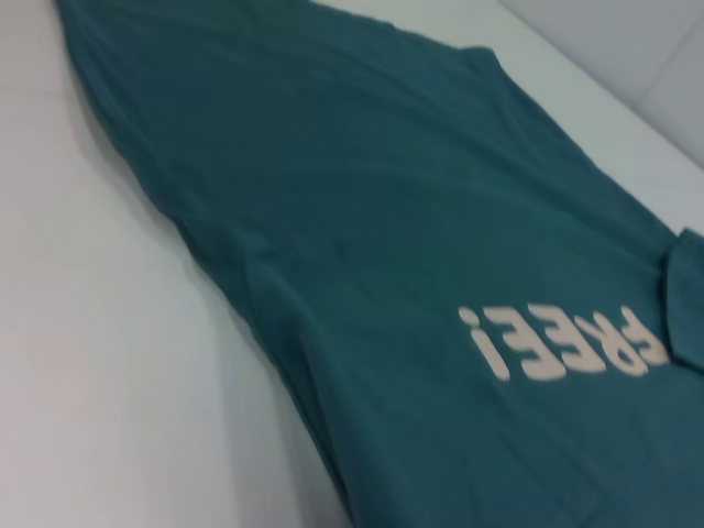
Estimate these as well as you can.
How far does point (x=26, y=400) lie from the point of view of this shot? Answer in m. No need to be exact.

0.23 m

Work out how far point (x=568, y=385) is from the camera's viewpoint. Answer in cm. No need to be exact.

37 cm

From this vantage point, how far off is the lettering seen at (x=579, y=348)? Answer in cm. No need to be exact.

41 cm

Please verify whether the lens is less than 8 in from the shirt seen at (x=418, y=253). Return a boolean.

False

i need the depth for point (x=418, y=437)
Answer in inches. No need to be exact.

11 in

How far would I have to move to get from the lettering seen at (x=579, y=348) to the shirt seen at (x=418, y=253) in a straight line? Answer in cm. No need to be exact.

11 cm

